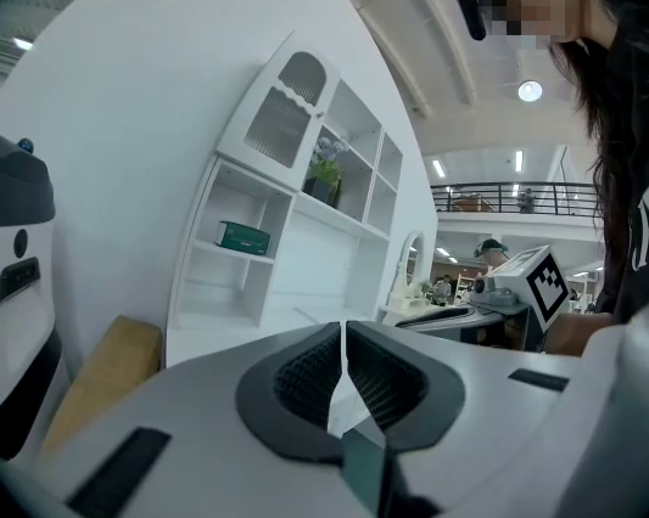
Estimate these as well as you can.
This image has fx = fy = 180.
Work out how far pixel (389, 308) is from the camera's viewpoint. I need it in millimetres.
1618 mm
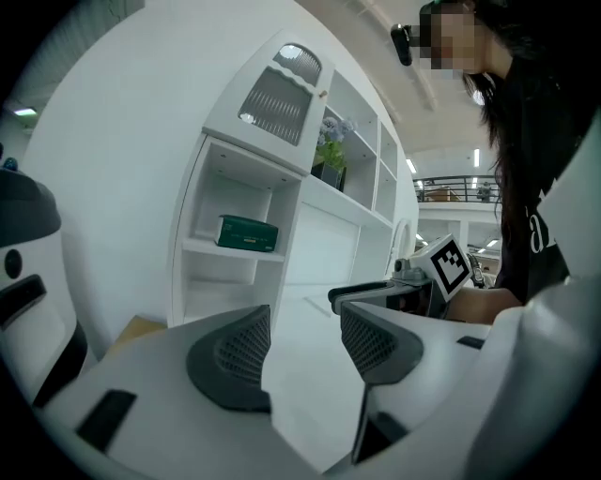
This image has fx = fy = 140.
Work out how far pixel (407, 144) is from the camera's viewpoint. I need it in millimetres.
3559 mm
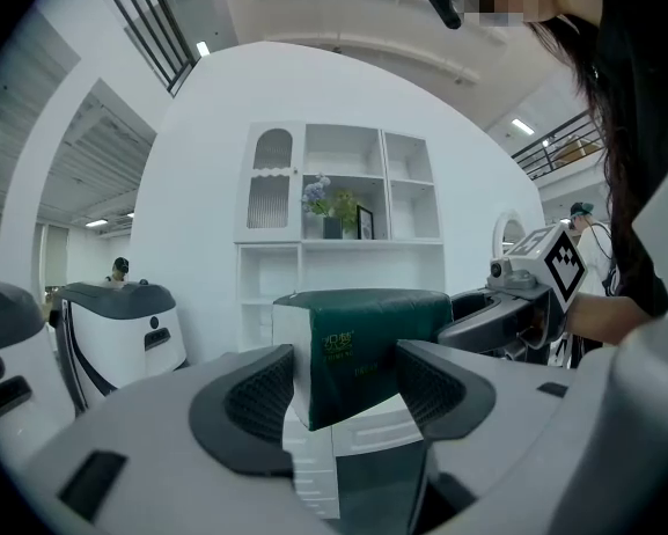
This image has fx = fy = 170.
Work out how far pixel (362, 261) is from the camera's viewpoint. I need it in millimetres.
1010 mm
